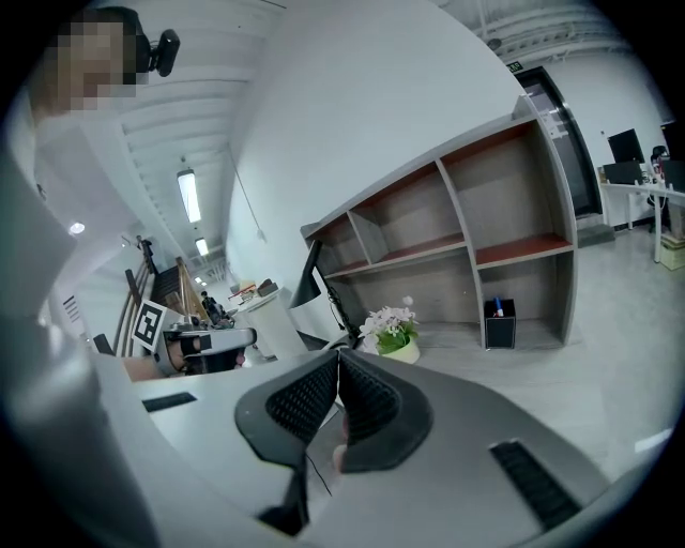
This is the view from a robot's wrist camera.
Measured from the camera, is point (386, 340) farther than point (225, 359)? Yes or no? Yes
how far away is point (389, 275) from the camera in this shot
Use centimeters. Number only. 69.6
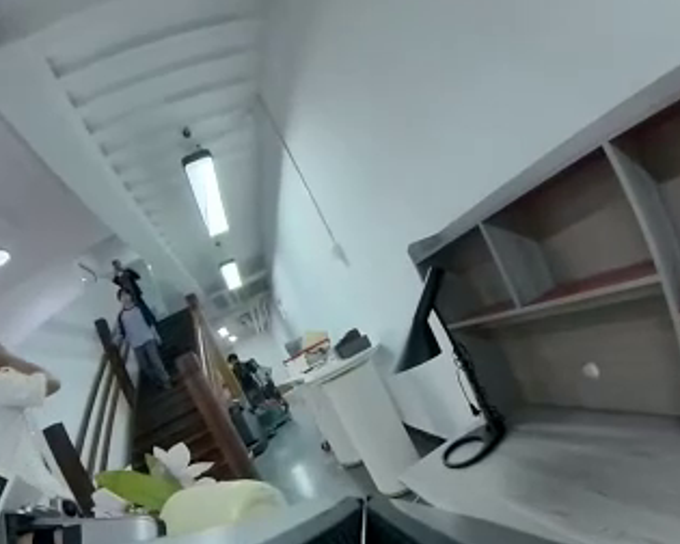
Measured from the camera, is point (538, 245) farther than point (279, 87)? Yes or no? No
how far away is point (132, 275) from the camera in this shot
Use centimeters. Number only. 495.6
